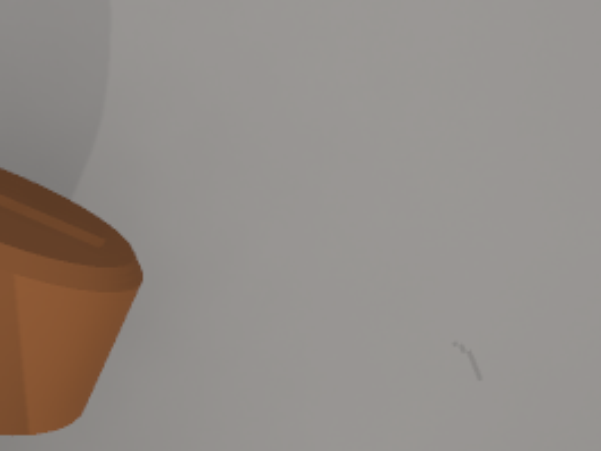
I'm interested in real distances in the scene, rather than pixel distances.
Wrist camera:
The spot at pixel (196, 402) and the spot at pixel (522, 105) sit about 2 inches from each other.
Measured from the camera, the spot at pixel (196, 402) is 4 inches away.
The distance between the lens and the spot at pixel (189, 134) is 4 inches.
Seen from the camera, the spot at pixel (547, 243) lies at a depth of 4 inches.
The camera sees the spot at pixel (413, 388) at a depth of 4 inches.
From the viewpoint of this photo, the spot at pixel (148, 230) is 4 inches away.
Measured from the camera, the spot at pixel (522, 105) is 4 inches away.
